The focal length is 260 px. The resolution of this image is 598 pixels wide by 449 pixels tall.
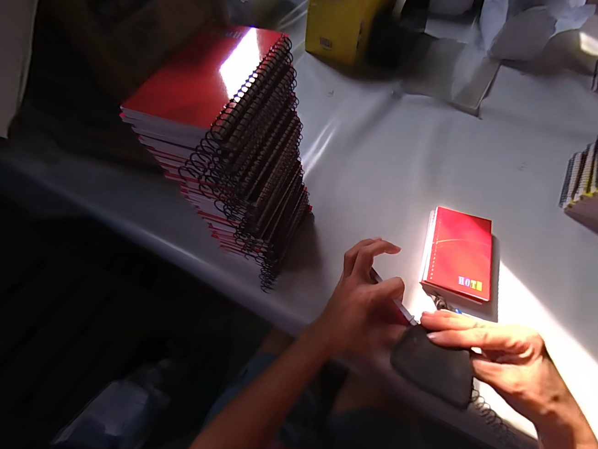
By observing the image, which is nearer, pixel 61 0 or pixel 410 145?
pixel 61 0

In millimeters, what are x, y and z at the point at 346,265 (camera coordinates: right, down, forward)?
(58, 50, 317)

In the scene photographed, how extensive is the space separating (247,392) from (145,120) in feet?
0.972

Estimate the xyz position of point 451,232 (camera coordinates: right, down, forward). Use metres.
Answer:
(0.232, 0.011, 0.393)

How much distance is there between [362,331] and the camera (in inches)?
11.29

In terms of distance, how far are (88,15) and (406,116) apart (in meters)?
0.519

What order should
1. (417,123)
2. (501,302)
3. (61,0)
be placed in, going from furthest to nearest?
1. (417,123)
2. (501,302)
3. (61,0)

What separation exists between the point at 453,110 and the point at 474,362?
512 millimetres

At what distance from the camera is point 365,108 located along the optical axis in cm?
56.8

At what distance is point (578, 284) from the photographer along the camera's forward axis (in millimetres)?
374

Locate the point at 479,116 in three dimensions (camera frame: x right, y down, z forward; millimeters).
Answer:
(377, -227, 541)

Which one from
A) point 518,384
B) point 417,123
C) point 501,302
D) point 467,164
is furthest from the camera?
point 417,123

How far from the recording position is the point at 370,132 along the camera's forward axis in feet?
1.735

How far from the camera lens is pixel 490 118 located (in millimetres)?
534

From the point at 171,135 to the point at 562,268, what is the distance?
0.548 metres

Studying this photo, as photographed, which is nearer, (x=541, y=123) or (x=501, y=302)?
(x=501, y=302)

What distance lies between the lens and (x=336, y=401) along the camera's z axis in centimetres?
47.0

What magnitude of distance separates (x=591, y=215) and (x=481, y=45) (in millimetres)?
510

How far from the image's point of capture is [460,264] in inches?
14.55

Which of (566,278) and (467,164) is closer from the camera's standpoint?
(566,278)

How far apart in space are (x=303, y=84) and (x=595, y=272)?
618mm

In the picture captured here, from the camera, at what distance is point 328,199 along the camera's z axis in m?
0.460

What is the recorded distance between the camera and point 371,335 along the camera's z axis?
0.941 feet
